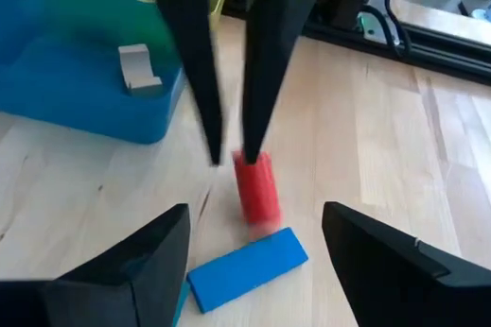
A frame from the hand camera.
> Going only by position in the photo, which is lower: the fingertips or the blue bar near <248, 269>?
The blue bar near <248, 269>
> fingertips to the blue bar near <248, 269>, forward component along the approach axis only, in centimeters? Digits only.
9.2
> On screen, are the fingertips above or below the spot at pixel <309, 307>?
Above
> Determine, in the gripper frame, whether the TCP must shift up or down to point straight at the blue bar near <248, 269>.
down
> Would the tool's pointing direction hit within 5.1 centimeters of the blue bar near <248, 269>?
Nope
